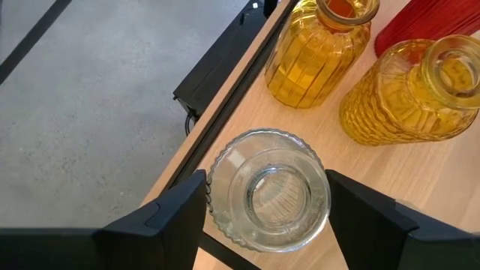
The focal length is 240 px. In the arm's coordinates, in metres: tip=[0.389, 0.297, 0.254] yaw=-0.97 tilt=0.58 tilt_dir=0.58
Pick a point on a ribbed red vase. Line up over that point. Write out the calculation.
Ribbed red vase: pixel (430, 19)
Spot straight below the gripper: (264, 179)
Offset right in the picture ≈ 0.138 m
Offset up in the picture ≈ 0.127 m
Picture right, in the arm's axes = (cos(yaw), sin(yaw)) = (cos(-0.97), sin(-0.97)) = (0.565, -0.825)
Picture up, in the arm's axes = (-sin(yaw), cos(yaw)) = (0.825, 0.565)
Move = offset right * picture right + offset up * picture up = 0.138 * (0.565, -0.825) + 0.127 * (0.825, 0.565) = (0.183, -0.042) m
New position = tip + move = (0.389, 0.297) + (0.183, -0.042) = (0.572, 0.255) m
Length of the move = sqrt(0.183^2 + (-0.042)^2) = 0.188 m
Lined up before the move (within 0.02 m)? 0.188 >= 0.02, so no
